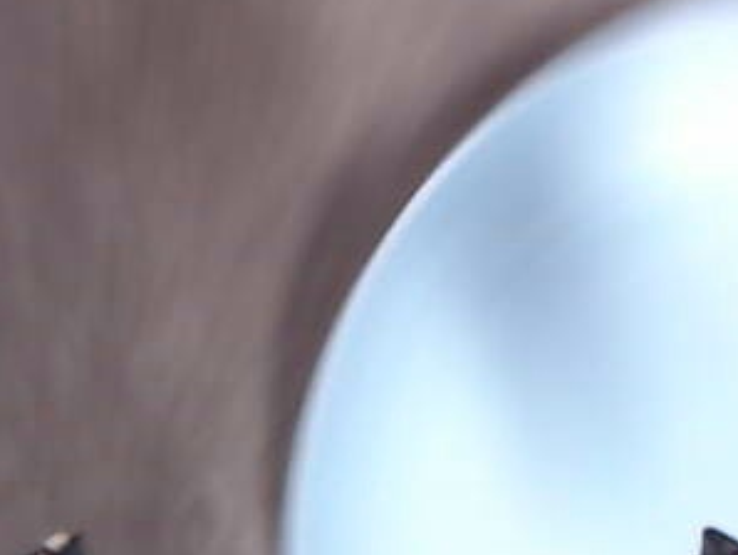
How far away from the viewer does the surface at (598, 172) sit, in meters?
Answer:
0.240 m
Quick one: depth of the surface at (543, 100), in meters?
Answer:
0.228 m
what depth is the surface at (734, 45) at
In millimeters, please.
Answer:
236 mm
